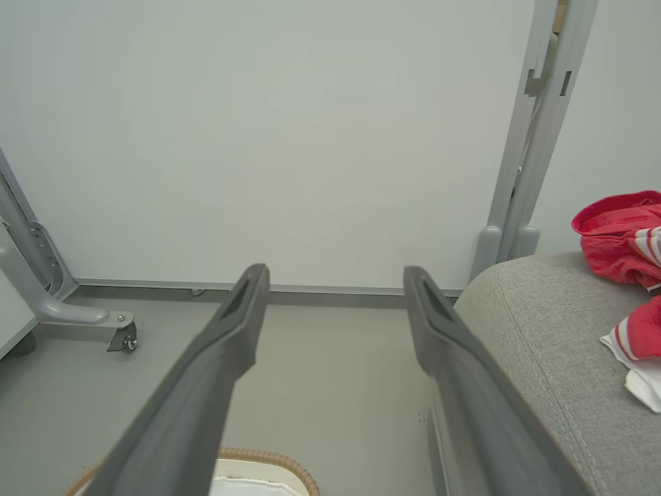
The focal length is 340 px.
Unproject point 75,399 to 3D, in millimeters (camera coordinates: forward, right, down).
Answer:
(633, -518, 307)

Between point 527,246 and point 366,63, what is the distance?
44.9 centimetres

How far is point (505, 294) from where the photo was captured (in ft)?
1.151

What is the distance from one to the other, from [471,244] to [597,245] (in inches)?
14.43

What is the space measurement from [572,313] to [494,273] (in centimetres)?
10.9

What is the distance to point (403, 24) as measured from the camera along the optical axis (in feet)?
1.680

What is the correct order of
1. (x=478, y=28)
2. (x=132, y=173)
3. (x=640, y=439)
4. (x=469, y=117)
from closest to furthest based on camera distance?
(x=640, y=439), (x=478, y=28), (x=469, y=117), (x=132, y=173)

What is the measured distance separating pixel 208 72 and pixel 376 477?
2.327 ft

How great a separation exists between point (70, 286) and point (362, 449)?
2.740 feet

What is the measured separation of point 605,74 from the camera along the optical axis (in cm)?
51.3

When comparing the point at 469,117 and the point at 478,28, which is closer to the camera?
the point at 478,28

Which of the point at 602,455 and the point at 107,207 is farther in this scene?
the point at 107,207

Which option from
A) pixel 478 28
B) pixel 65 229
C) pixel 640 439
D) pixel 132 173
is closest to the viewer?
pixel 640 439

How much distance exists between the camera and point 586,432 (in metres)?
0.213

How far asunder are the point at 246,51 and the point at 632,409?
0.636 m

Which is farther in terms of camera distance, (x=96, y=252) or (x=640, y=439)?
(x=96, y=252)

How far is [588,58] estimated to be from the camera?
19.90 inches

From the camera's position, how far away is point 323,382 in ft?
2.140

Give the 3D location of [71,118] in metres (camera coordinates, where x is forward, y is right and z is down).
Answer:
(0.631, -0.490, -0.247)

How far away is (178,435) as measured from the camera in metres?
0.058

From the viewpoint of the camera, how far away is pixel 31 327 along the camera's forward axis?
2.298ft

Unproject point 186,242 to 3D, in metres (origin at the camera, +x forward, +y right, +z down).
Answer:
(0.749, -0.322, -0.013)

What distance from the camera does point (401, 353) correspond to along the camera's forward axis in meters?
0.704
